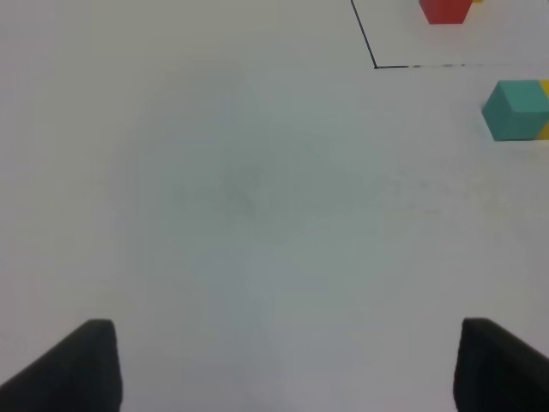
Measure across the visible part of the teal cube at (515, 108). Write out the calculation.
True span ≈ 5.1 cm
Endpoints: (515, 81), (515, 140)
Apparent span = 140 - 81 = 59 px
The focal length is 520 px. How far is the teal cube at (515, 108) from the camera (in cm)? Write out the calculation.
Distance from the camera = focal length × true span / apparent span = 520 × 5.1 / 59 = 44.9 cm
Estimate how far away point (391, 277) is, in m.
0.38
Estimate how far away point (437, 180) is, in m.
0.44
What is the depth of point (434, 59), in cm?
52.7
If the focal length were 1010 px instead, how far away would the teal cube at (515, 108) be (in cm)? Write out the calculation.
Distance from the camera = focal length × true span / apparent span = 1010 × 5.1 / 59 = 87.3 cm
